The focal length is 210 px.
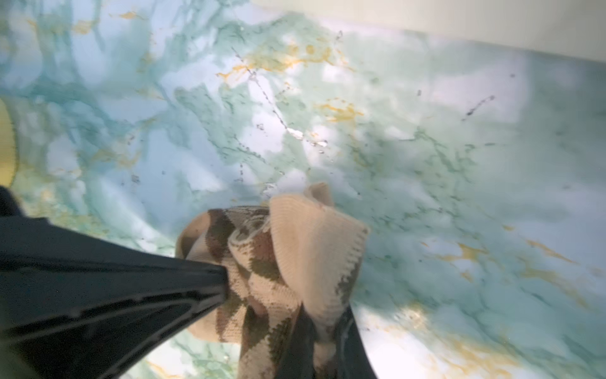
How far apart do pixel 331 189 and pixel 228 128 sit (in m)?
0.077

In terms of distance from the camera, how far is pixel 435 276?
0.345ft

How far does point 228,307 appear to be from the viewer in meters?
0.109

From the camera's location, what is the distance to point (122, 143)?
16.8 cm

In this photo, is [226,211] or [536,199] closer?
[536,199]

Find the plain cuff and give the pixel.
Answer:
(315, 249)

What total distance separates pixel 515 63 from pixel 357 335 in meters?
0.119

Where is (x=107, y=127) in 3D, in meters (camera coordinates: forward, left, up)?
(0.172, 0.173, 0.043)

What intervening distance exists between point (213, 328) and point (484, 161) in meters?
0.157

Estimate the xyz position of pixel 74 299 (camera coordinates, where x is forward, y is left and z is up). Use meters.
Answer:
(0.067, 0.078, -0.034)

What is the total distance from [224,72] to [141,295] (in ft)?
0.392

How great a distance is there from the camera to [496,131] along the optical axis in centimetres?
9.3

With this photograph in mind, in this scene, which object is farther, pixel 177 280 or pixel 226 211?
pixel 226 211

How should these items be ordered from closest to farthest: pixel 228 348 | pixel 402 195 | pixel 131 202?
pixel 402 195 → pixel 228 348 → pixel 131 202

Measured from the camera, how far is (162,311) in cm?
9.1

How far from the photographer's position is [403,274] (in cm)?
10.9

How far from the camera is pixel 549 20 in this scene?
0.082 meters

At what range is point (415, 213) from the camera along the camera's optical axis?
0.106m
